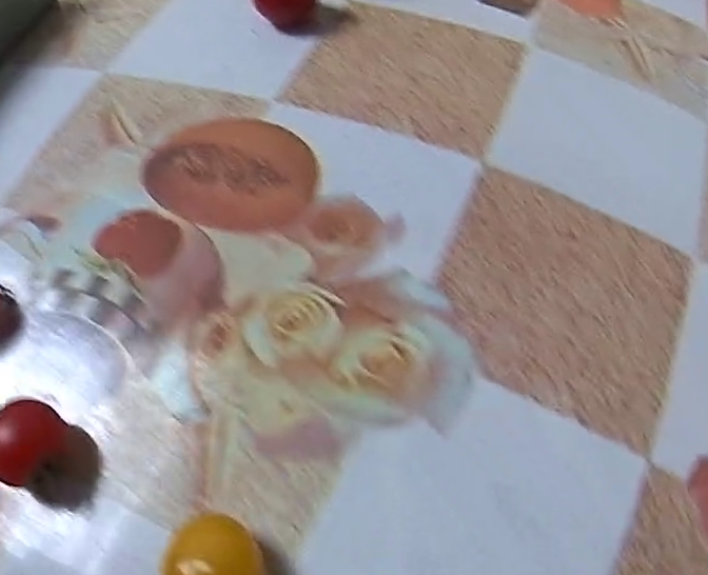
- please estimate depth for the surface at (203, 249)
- ~17.2 cm
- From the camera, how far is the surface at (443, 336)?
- ~15.7 cm
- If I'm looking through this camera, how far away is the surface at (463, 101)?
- ~19.8 cm
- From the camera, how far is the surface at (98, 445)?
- ~14.4 cm
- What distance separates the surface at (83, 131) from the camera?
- ~19.9 cm
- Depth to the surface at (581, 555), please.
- ~13.0 cm
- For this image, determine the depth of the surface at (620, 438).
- ~14.4 cm
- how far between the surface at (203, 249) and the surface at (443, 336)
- ~6.7 cm
